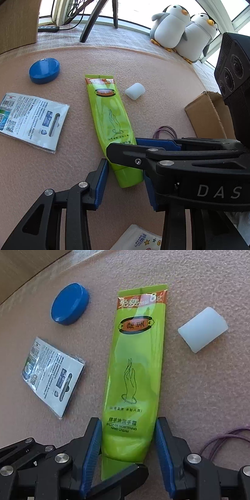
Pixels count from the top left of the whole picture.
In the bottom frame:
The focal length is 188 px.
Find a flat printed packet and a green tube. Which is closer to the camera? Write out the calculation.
Flat printed packet: at (53, 376), depth ≈ 18.1 cm
Green tube: at (137, 373), depth ≈ 12.6 cm
Comparison: 12.6 < 18.1
Closer to the camera: green tube
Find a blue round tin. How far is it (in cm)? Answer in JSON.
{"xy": [70, 304], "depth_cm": 18.4}
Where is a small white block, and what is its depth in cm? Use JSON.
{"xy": [202, 329], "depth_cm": 11.1}
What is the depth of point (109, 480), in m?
0.092
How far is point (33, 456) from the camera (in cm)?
11.8
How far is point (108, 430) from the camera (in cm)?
12.2
